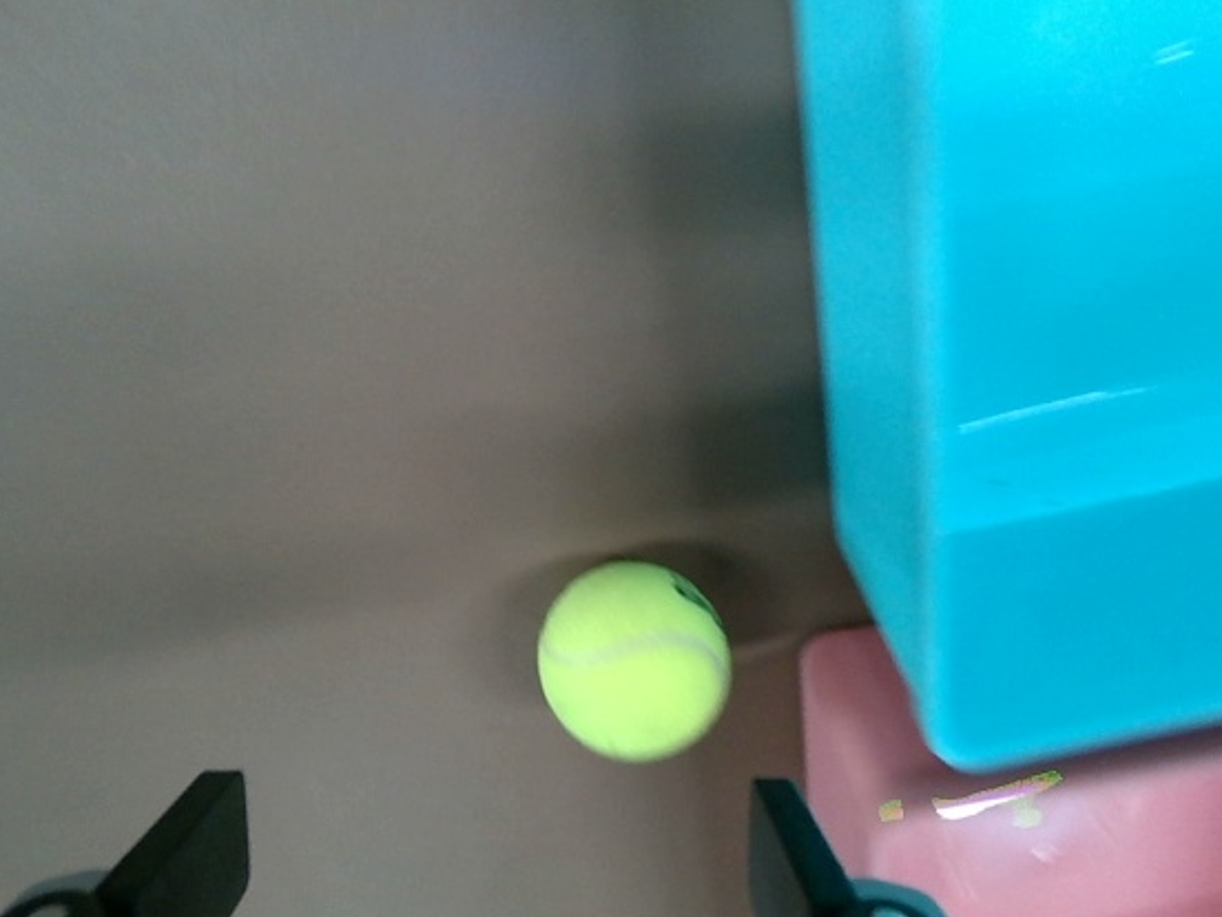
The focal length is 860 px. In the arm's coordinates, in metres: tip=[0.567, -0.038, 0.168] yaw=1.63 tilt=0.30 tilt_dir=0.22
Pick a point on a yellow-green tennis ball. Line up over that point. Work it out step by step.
Yellow-green tennis ball: pixel (636, 667)
Spot straight below the gripper: (503, 476)
Error right in the image ≈ 0.042 m
Error up in the image ≈ -0.051 m
Image right, in the arm's axes = (cos(yaw), sin(yaw)) = (cos(1.63), sin(1.63)) = (-0.059, 0.998)
Image up, in the arm's axes = (-sin(yaw), cos(yaw)) = (-0.998, -0.059)
Move = error right × image right + error up × image up = 0.042 × (-0.059, 0.998) + (-0.051) × (-0.998, -0.059) = (0.048, 0.045) m
New position = tip + move = (0.567, -0.038) + (0.048, 0.045) = (0.615, 0.007) m
Distance to move = √(0.048² + 0.045²) = 0.066 m
Lined up before the move (within 0.02 m)? 0.066 ≥ 0.02, so no
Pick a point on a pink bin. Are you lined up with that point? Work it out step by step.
Pink bin: pixel (1127, 847)
Spot straight below the gripper: (503, 476)
Error right in the image ≈ 0.294 m
Error up in the image ≈ -0.209 m
Image right, in the arm's axes = (cos(yaw), sin(yaw)) = (cos(1.63), sin(1.63)) = (-0.059, 0.998)
Image up, in the arm's axes = (-sin(yaw), cos(yaw)) = (-0.998, -0.059)
Move = error right × image right + error up × image up = 0.294 × (-0.059, 0.998) + (-0.209) × (-0.998, -0.059) = (0.191, 0.306) m
New position = tip + move = (0.567, -0.038) + (0.191, 0.306) = (0.758, 0.268) m
Distance to move = √(0.191² + 0.306²) = 0.361 m
Lined up (within 0.02 m)? 0.361 ≥ 0.02, so no
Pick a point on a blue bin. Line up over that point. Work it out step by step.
Blue bin: pixel (1034, 125)
Spot straight below the gripper: (503, 476)
Error right in the image ≈ 0.171 m
Error up in the image ≈ 0.115 m
Image right, in the arm's axes = (cos(yaw), sin(yaw)) = (cos(1.63), sin(1.63)) = (-0.059, 0.998)
Image up, in the arm's axes = (-sin(yaw), cos(yaw)) = (-0.998, -0.059)
Move = error right × image right + error up × image up = 0.171 × (-0.059, 0.998) + 0.115 × (-0.998, -0.059) = (-0.125, 0.164) m
New position = tip + move = (0.567, -0.038) + (-0.125, 0.164) = (0.442, 0.126) m
Distance to move = √((-0.125)² + 0.164²) = 0.206 m
Lined up before the move (within 0.02 m)? 0.206 ≥ 0.02, so no
